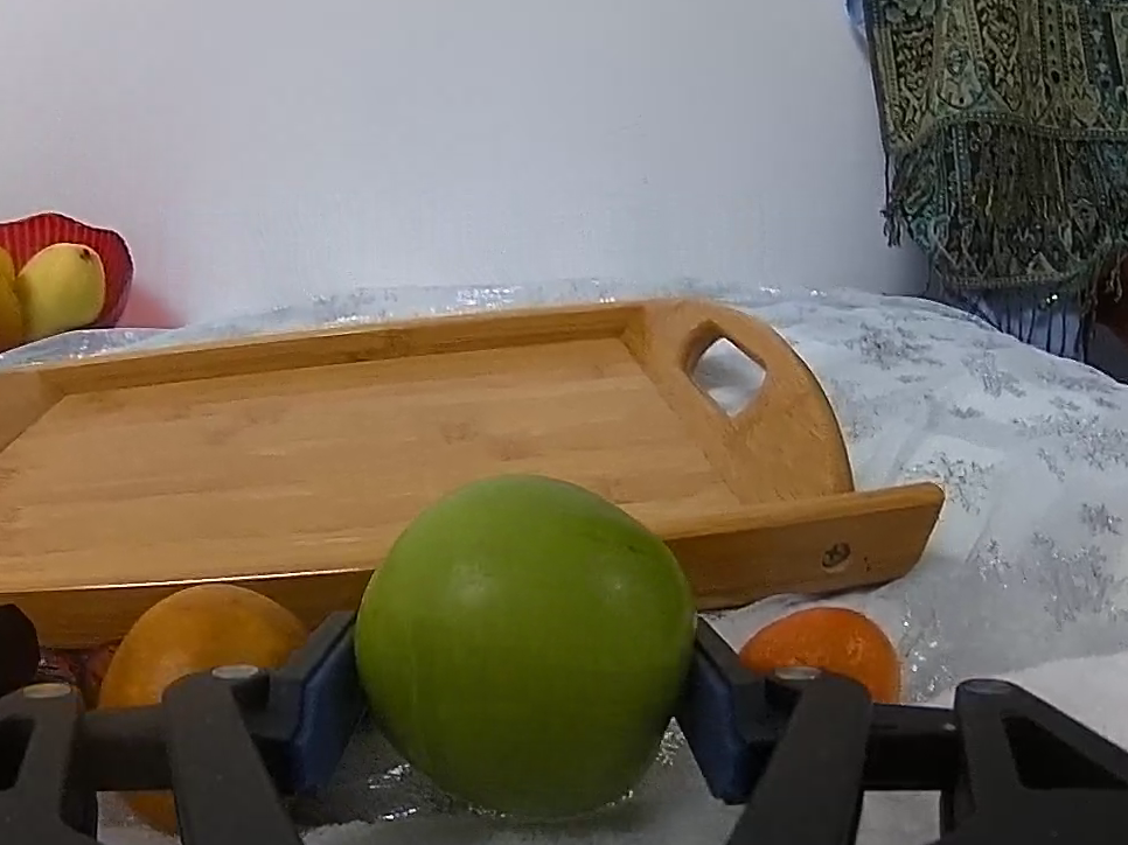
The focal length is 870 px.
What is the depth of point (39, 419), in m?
0.38
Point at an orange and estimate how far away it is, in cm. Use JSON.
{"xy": [836, 642], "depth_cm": 15.3}
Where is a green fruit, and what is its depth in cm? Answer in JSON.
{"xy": [526, 626], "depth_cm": 10.7}
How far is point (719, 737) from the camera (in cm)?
10.0
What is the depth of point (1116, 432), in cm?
30.7
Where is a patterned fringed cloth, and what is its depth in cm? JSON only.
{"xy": [1084, 20], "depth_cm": 61.6}
